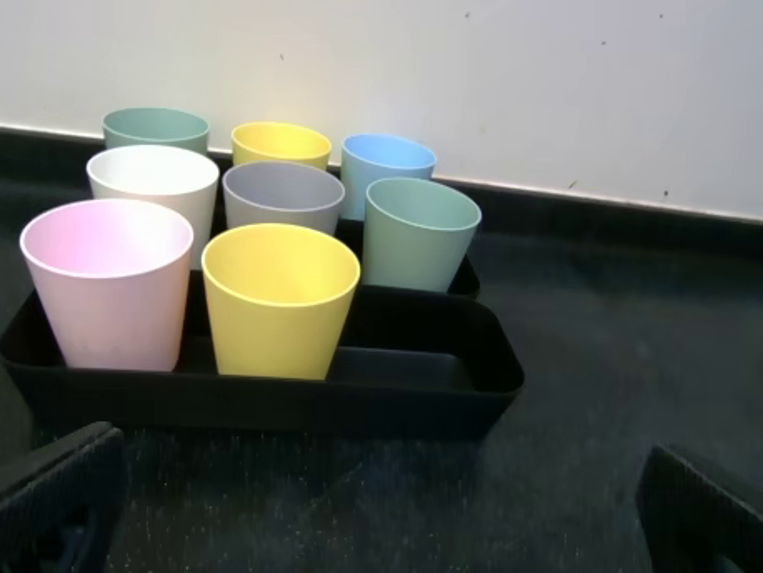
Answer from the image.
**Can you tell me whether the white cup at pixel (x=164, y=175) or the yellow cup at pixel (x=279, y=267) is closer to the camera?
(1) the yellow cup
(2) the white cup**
(1)

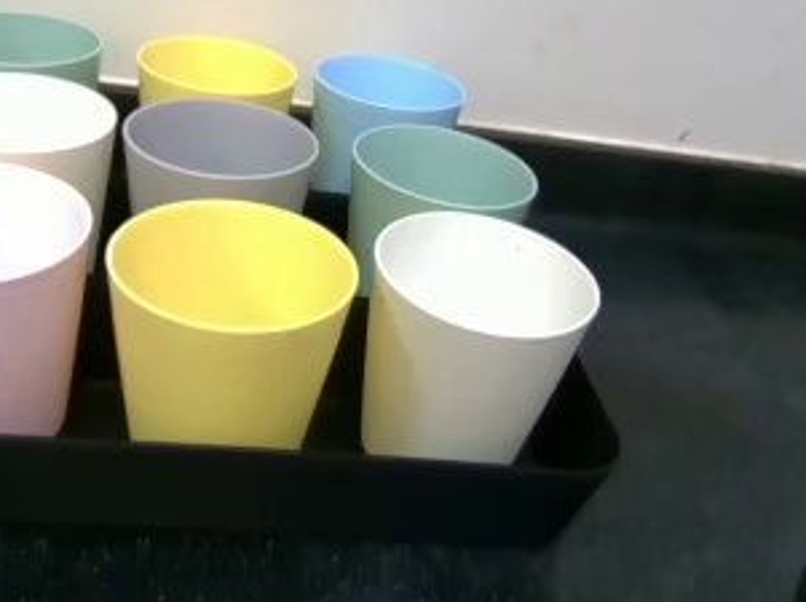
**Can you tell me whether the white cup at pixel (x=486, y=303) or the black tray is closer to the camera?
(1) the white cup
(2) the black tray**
(2)

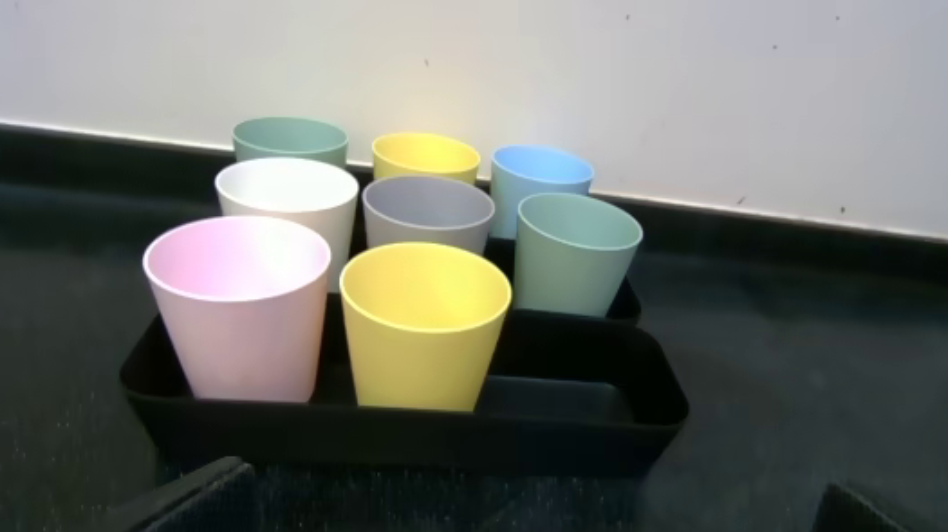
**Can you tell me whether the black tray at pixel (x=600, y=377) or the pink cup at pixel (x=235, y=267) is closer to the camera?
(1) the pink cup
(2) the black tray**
(1)

